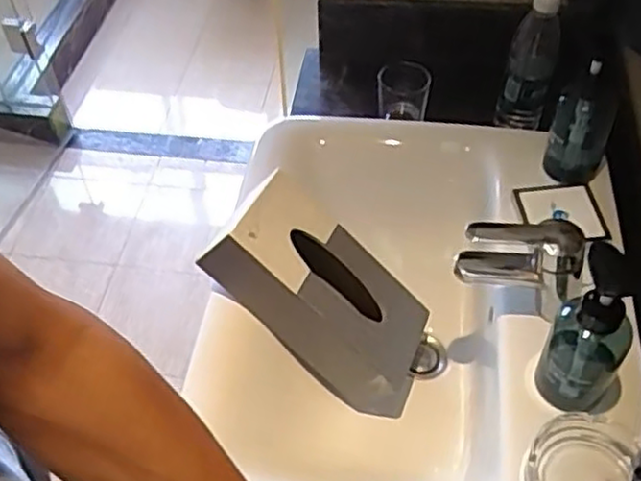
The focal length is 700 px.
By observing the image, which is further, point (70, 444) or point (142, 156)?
point (142, 156)

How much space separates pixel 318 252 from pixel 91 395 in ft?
1.270

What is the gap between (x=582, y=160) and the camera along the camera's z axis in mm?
832

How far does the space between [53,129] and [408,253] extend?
5.113 feet

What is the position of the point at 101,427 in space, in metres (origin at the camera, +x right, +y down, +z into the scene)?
(-0.123, 0.105, 0.391)

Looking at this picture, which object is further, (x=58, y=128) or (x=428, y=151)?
(x=58, y=128)

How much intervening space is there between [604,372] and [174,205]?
74.63 inches

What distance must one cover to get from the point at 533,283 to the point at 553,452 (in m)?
0.157

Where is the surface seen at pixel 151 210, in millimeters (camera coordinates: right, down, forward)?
(-582, -103, 2399)

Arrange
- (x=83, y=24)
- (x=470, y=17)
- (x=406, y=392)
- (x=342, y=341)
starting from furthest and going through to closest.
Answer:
(x=83, y=24) → (x=470, y=17) → (x=406, y=392) → (x=342, y=341)

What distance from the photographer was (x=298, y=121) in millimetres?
918

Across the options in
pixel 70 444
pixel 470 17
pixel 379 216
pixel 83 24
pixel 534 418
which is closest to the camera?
pixel 70 444

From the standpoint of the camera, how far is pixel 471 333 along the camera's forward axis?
84.4cm

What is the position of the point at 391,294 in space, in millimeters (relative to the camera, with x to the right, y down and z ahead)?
(80, 60, 776)

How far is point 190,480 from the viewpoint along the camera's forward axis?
1.328 feet

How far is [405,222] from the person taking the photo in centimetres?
88.2

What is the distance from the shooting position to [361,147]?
2.936 feet

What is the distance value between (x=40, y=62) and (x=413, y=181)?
1490mm

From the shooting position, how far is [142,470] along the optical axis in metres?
0.398

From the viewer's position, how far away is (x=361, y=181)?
895 mm

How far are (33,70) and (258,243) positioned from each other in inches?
62.93

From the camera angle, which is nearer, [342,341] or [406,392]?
[342,341]

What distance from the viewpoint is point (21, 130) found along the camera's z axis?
6.803 ft
